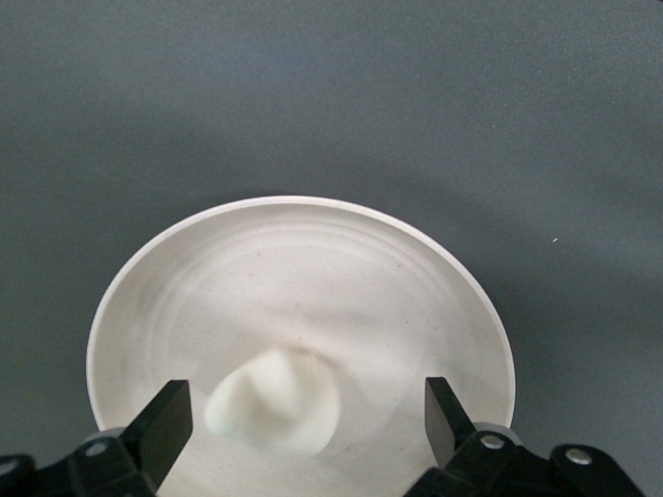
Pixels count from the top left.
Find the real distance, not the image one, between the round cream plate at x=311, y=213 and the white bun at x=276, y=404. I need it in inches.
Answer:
4.3 inches
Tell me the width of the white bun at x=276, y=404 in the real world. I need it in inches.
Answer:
2.6 inches
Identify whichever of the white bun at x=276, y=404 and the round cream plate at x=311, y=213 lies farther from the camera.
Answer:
the white bun
